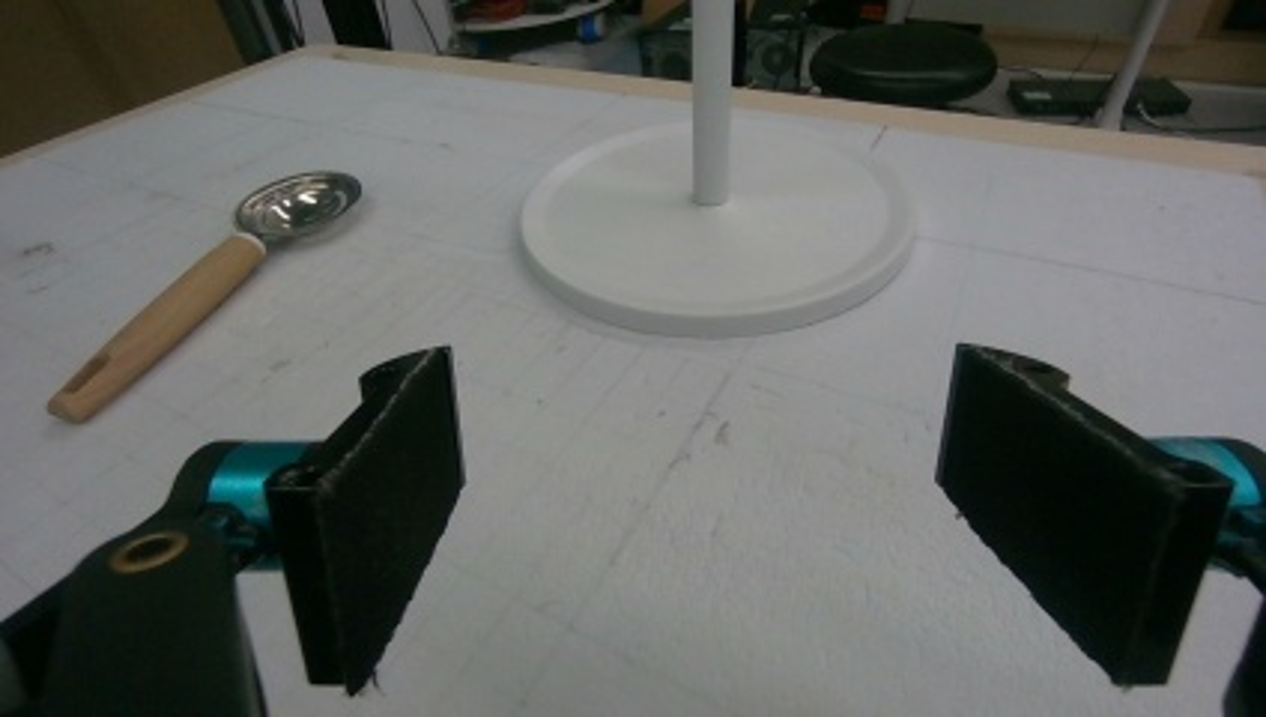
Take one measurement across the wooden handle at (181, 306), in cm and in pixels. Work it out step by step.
Real size ≈ 12.2 cm
Edge pixels: (59, 417), (256, 239)
Size in the image = √((256 − 59)² + (417 − 239)²) = 266 px
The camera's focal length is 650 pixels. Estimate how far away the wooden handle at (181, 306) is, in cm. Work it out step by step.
Distance = focal length × real size / size in the image = 650 × 12.2 / 266 = 29.8 cm
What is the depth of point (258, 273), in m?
0.35
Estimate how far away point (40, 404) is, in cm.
28.2
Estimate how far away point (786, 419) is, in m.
0.24
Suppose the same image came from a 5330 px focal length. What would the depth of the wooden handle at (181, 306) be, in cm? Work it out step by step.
Distance = focal length × real size / size in the image = 5330 × 12.2 / 266 = 244.5 cm
